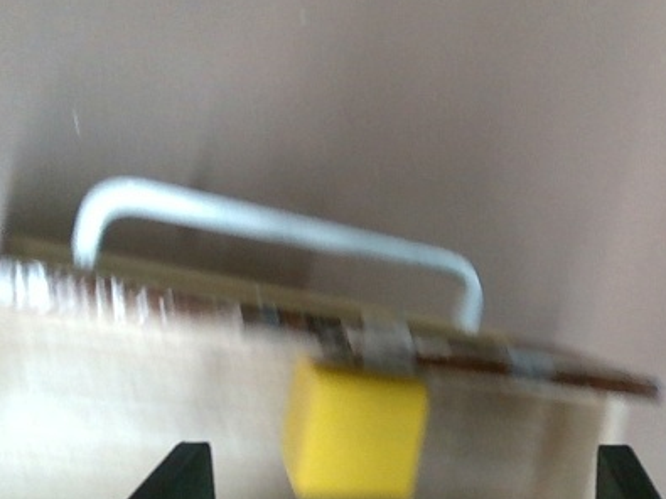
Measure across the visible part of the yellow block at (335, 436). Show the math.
Physical size ≈ 6.0 cm
Edge pixels: (284, 427), (420, 451)
Size in pixels = √((420 - 284)² + (451 - 427)²) = 138 px
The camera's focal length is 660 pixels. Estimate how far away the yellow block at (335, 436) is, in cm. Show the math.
Distance = focal length · physical size / size in pixels = 660 · 6.0 / 138 = 28.7 cm
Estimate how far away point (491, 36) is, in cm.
44.1
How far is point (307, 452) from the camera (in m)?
0.267
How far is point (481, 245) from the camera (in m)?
0.456
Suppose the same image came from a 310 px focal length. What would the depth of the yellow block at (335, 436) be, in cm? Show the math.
Distance = focal length · physical size / size in pixels = 310 · 6.0 / 138 = 13.5 cm
